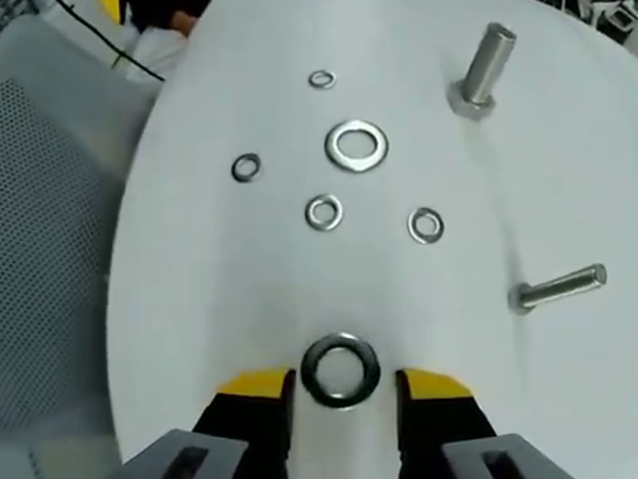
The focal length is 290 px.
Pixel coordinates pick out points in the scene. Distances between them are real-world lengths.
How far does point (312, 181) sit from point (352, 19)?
18.2 cm

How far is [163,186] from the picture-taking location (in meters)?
0.162

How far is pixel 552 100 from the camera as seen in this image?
0.558ft

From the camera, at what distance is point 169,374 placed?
0.411ft

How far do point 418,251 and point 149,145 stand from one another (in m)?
0.189

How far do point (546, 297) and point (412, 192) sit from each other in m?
0.088

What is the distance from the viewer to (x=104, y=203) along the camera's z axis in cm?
16.6

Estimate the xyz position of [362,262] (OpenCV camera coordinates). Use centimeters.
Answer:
(2.0, 1.1, 13.7)

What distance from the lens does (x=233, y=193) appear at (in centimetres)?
15.5

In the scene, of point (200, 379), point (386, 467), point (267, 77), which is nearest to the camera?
point (386, 467)

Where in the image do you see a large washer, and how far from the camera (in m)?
[342,370], 0.121 m

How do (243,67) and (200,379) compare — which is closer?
(200,379)

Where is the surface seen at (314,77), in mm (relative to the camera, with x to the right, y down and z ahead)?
(-4, -114, 182)

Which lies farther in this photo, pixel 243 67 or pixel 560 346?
pixel 243 67

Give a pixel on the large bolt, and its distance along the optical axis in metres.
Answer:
(482, 67), 0.128 metres

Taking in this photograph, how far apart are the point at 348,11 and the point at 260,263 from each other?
0.818ft

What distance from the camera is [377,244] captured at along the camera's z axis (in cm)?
13.9

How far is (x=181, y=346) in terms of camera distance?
5.10 inches

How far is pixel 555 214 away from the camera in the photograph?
137mm

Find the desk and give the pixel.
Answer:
(623, 173)
